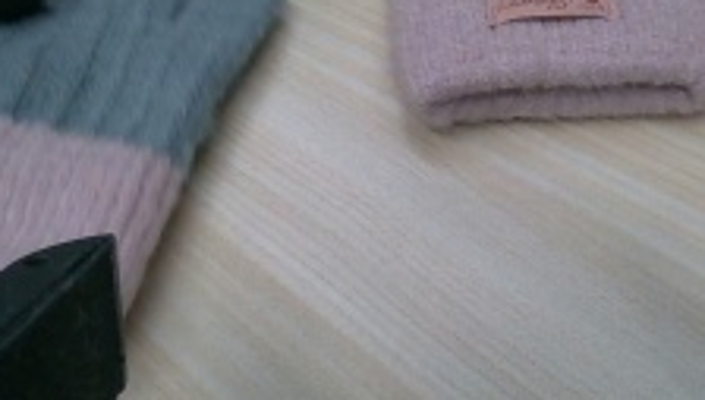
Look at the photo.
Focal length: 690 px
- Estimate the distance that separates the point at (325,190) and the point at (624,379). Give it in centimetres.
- 7.9 cm.
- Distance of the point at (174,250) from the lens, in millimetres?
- 163 mm.
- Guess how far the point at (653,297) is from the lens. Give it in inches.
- 5.7 in.
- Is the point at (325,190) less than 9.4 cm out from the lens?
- No.
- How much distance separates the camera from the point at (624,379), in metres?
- 0.136 m.
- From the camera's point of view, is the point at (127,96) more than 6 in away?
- Yes.
